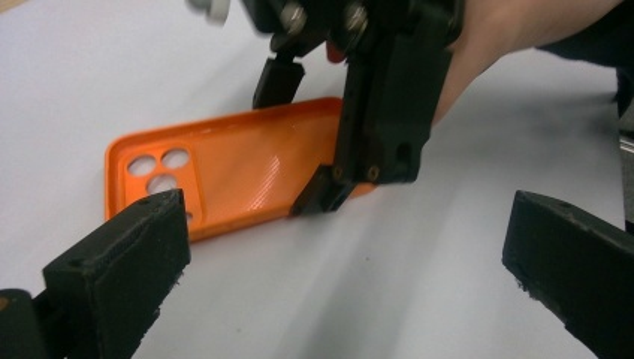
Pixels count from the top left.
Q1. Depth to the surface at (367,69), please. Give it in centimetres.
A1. About 12 cm.

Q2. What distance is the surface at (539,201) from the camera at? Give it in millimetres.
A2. About 78 mm.

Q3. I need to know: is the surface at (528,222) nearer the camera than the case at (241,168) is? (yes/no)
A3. Yes.

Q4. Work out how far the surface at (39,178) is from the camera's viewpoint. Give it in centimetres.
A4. About 19 cm.

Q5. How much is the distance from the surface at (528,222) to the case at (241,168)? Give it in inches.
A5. About 6 in.

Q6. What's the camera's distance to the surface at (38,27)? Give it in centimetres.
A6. About 27 cm.

